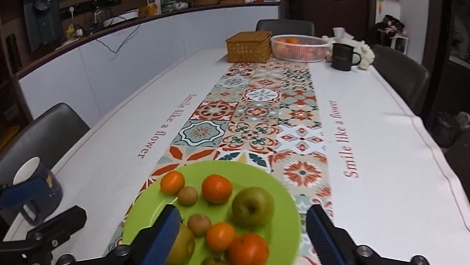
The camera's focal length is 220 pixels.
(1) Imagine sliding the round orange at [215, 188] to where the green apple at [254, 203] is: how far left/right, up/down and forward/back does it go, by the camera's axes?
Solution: 4.7 centimetres right, 1.2 centimetres down, 3.2 centimetres back
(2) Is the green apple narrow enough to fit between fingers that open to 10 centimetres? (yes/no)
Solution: yes
